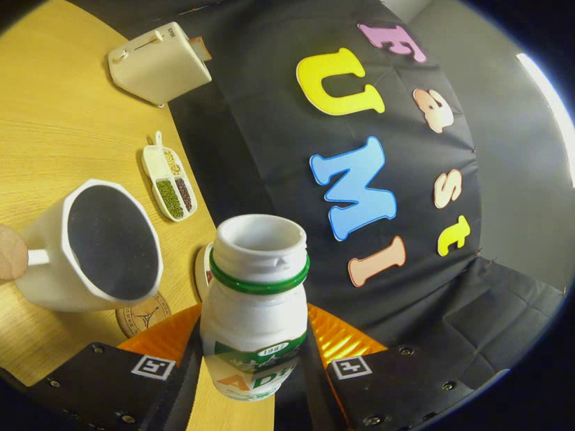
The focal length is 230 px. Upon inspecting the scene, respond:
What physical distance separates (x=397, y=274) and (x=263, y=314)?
101.9 centimetres

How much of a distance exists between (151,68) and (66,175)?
13.56 inches

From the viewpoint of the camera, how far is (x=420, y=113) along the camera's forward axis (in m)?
0.828

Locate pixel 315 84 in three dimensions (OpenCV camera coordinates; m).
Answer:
(0.128, -0.581, 0.756)

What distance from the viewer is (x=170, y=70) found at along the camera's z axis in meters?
0.353

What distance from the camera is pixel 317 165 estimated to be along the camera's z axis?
79.0 cm

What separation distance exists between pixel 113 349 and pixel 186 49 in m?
0.536

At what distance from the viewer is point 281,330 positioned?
9.2 centimetres

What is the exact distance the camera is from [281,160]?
2.531 feet

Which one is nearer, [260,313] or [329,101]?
[260,313]

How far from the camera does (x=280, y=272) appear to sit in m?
0.084

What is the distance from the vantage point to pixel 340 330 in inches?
4.18

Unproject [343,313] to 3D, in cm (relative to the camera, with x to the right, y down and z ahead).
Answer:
(26.7, 50.5, 93.7)

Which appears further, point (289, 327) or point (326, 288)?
point (326, 288)

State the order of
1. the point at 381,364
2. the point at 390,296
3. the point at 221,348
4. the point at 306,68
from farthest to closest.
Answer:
the point at 390,296 → the point at 306,68 → the point at 221,348 → the point at 381,364

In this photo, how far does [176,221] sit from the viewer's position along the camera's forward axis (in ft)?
1.168

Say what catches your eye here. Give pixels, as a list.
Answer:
- tabletop [13,123]
- cup [90,249]

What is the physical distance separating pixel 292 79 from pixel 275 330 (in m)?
0.928
